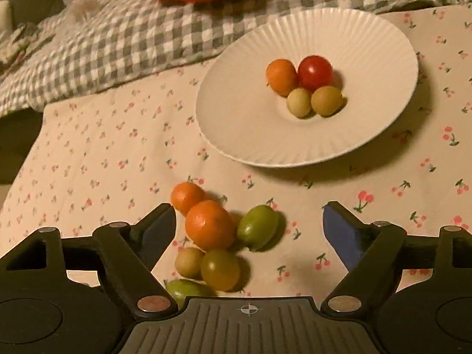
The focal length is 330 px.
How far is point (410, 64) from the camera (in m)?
0.250
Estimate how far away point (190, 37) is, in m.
0.431
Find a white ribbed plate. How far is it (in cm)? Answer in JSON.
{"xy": [243, 119], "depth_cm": 31.2}
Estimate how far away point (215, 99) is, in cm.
32.6
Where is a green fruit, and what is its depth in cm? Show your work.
Location: (258, 227)
Edge pixels: (243, 243), (274, 210)
Apparent size = sqrt((274 - 243)**2 + (243 - 210)**2) = 45 px
Physical size ~ 3.4 cm
Distance = focal length * physical size / apparent size = 330 * 3.4 / 45 = 24.9 cm
